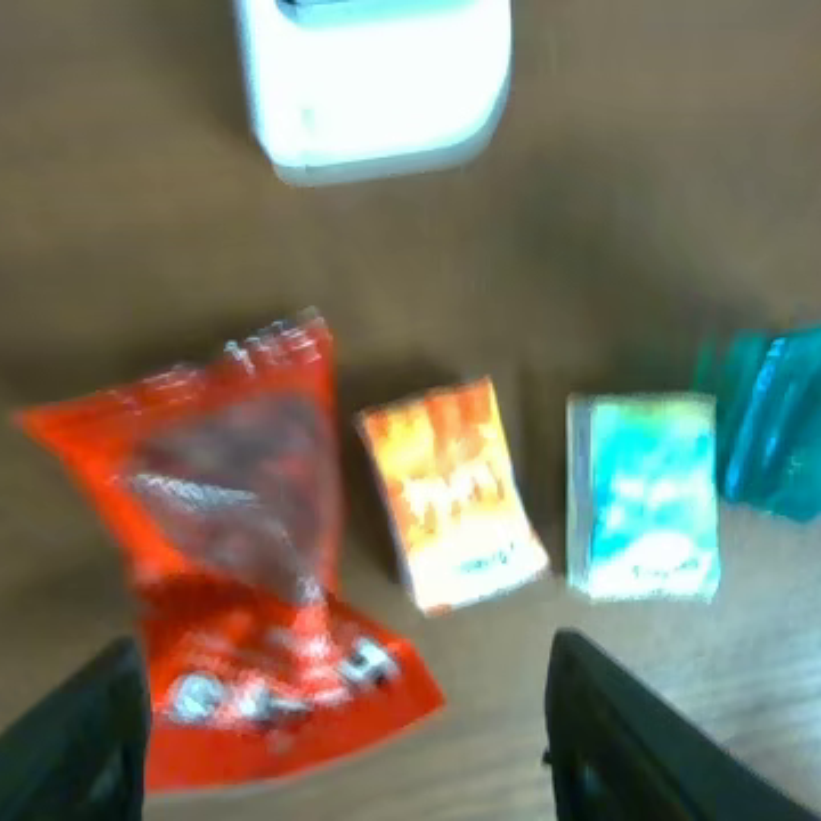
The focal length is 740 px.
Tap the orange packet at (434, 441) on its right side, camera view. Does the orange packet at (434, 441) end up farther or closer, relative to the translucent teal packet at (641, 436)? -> Farther.
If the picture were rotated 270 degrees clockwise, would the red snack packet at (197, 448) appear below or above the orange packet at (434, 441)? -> Below.
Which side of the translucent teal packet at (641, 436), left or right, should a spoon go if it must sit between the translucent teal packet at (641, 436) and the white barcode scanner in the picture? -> Left.
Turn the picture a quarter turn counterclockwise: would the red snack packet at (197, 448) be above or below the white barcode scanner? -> Below.
